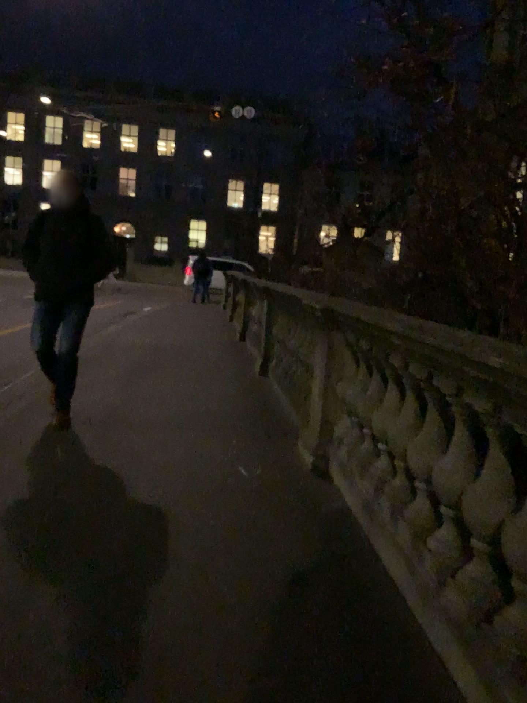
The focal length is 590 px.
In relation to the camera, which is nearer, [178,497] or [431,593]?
[431,593]

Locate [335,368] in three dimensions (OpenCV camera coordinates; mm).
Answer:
(475, 159, 3867)

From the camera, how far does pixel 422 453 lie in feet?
8.13

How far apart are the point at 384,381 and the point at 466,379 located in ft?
4.05

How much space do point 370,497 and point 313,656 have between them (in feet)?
3.71

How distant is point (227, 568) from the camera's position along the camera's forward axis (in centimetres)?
247

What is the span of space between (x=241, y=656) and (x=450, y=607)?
709mm

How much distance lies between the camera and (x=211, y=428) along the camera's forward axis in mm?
4520

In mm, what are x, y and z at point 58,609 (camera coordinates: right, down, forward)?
(-741, 961, 2131)

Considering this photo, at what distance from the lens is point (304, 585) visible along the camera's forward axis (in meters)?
2.37

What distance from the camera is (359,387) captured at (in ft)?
11.3

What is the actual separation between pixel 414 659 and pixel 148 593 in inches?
39.2

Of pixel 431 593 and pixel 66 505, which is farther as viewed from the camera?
pixel 66 505

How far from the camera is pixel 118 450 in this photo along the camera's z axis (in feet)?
12.8

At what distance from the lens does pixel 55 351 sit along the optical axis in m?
4.37

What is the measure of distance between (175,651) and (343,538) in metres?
1.11

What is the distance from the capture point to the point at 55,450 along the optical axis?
12.5 feet

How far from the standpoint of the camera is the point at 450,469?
2.17 meters

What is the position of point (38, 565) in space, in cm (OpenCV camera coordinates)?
(-92, 91, 241)

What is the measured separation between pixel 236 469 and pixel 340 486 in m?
0.71
